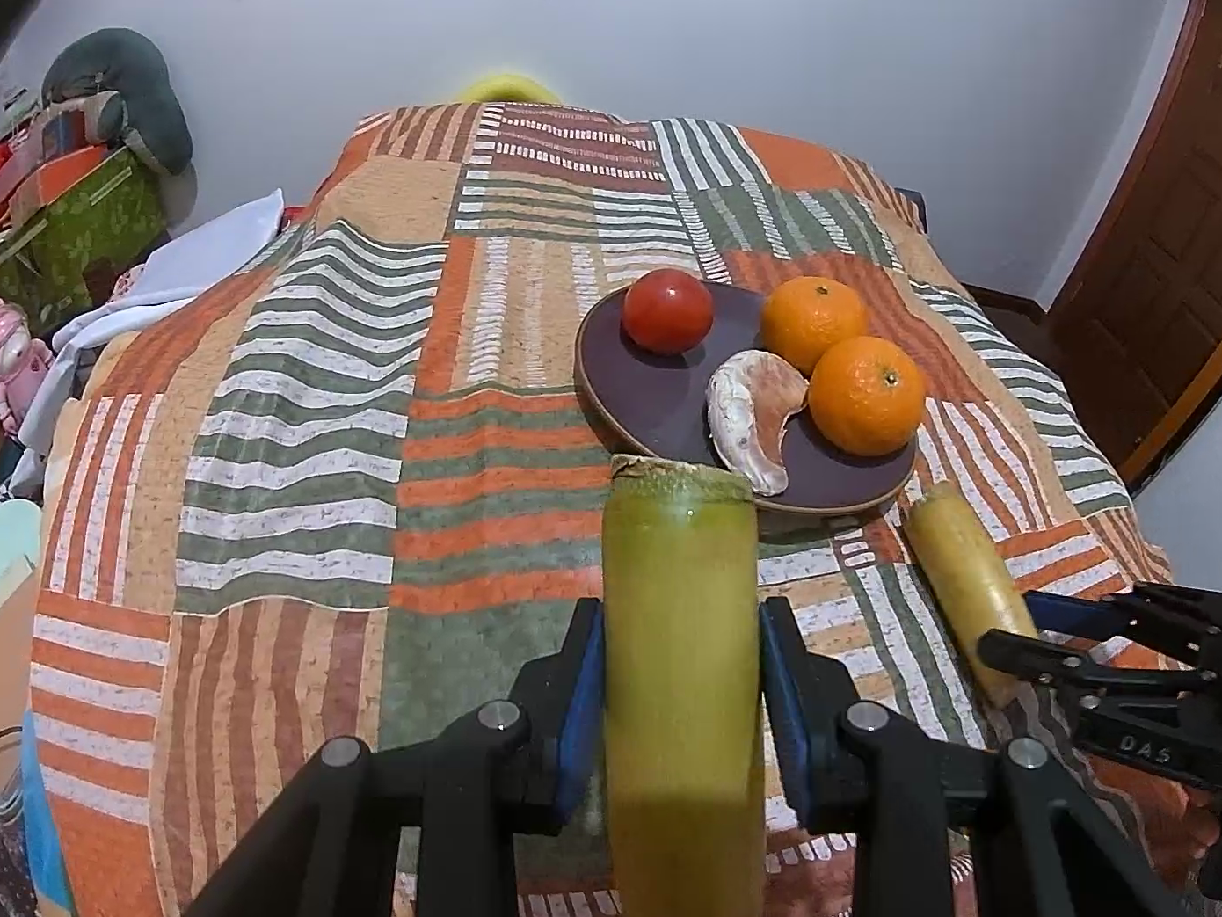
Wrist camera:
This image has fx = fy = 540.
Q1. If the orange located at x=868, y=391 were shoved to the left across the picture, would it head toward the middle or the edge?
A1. the middle

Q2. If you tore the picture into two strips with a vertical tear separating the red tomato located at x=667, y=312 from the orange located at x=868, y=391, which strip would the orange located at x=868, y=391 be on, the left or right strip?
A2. right

